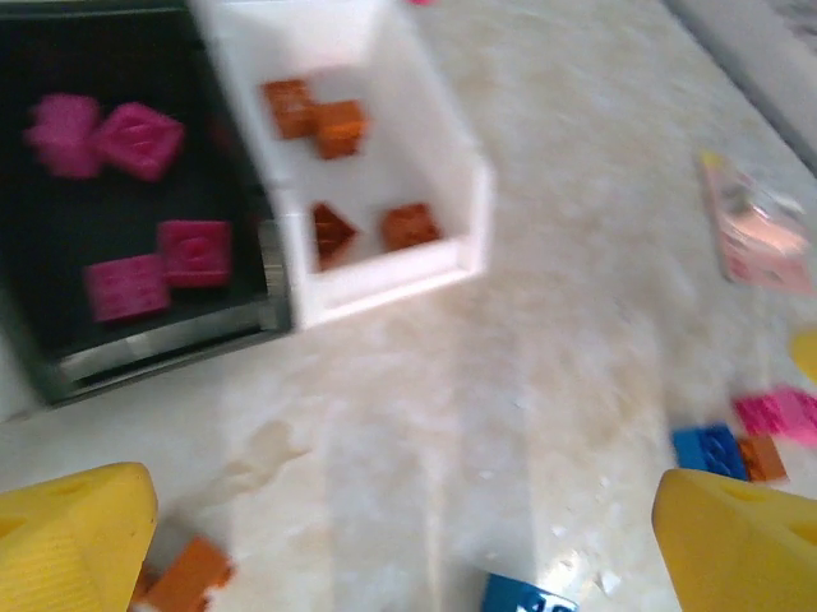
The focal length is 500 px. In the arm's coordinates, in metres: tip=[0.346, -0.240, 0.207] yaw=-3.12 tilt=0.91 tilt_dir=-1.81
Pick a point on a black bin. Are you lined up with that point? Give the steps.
Black bin: at (153, 344)
Where the gripper would land if lowered straight down: (288, 516)
Offset right in the image ≈ -0.073 m
Offset up in the image ≈ 0.073 m
Image right, in the arm's axes = (cos(yaw), sin(yaw)) = (cos(-3.12), sin(-3.12)) = (-1.000, -0.022)
Image up, in the arm's axes = (-sin(yaw), cos(yaw)) = (0.022, -1.000)
Move = offset right × image right + offset up × image up = -0.073 × (-1.000, -0.022) + 0.073 × (0.022, -1.000) = (0.075, -0.071) m
Target = tip + move = (0.346, -0.240) + (0.075, -0.071) = (0.421, -0.311) m
Distance to move = √(0.075² + (-0.071)²) = 0.103 m
Lined up (within 0.02 m)? 0.103 ≥ 0.02, so no
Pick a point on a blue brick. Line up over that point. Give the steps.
Blue brick: at (524, 593)
Where the gripper would land if lowered straight down: (288, 516)
Offset right in the image ≈ 0.111 m
Offset up in the image ≈ -0.035 m
Image right, in the arm's axes = (cos(yaw), sin(yaw)) = (cos(-3.12), sin(-3.12)) = (-1.000, -0.022)
Image up, in the arm's axes = (-sin(yaw), cos(yaw)) = (0.022, -1.000)
Move = offset right × image right + offset up × image up = 0.111 × (-1.000, -0.022) + (-0.035) × (0.022, -1.000) = (-0.112, 0.033) m
Target = tip + move = (0.346, -0.240) + (-0.112, 0.033) = (0.234, -0.207) m
Distance to move = √((-0.112)² + 0.033²) = 0.117 m
Lined up to begin with (within 0.02 m)? 0.117 ≥ 0.02, so no
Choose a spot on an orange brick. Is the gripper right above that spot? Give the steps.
Orange brick: at (185, 574)
Where the gripper would land if lowered straight down: (288, 516)
Offset right in the image ≈ -0.045 m
Offset up in the image ≈ -0.025 m
Image right, in the arm's axes = (cos(yaw), sin(yaw)) = (cos(-3.12), sin(-3.12)) = (-1.000, -0.022)
Image up, in the arm's axes = (-sin(yaw), cos(yaw)) = (0.022, -1.000)
Move = offset right × image right + offset up × image up = -0.045 × (-1.000, -0.022) + (-0.025) × (0.022, -1.000) = (0.044, 0.026) m
Target = tip + move = (0.346, -0.240) + (0.044, 0.026) = (0.390, -0.214) m
Distance to move = √(0.044² + 0.026²) = 0.051 m
Lined up (within 0.02 m)? 0.051 ≥ 0.02, so no
